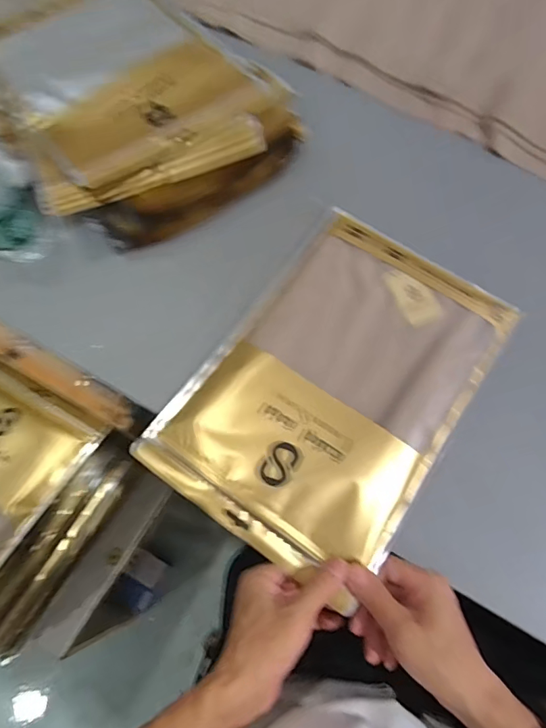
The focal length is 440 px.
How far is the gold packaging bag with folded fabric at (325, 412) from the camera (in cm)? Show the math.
Endpoints: (408, 248), (242, 541)
Real span ≈ 34.4 cm
Span in the image = √((408 - 242)² + (541 - 248)²) = 337 px
Depth = focal length × real span / span in the image = 440 × 34.4 / 337 = 44.9 cm
